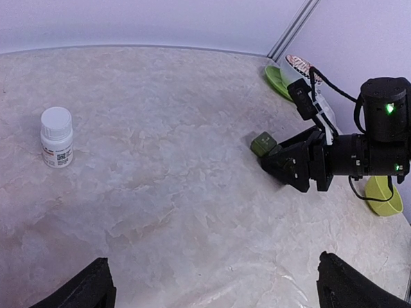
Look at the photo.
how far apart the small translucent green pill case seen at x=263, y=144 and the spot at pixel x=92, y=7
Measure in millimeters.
About 374 mm apart.

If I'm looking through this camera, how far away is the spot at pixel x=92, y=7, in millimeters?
The depth is 340 mm.

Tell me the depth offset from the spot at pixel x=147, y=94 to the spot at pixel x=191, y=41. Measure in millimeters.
Roughly 196 mm.

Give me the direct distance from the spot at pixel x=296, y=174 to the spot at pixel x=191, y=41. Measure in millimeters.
The distance is about 411 mm.

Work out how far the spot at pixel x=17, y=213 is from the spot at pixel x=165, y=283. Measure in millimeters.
I get 151 mm.

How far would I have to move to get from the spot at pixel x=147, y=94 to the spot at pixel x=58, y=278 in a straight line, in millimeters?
Somewhere around 274 mm.

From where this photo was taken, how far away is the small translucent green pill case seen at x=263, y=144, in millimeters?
Estimated at 361 mm.

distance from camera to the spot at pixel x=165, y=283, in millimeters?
Maybe 199 mm.

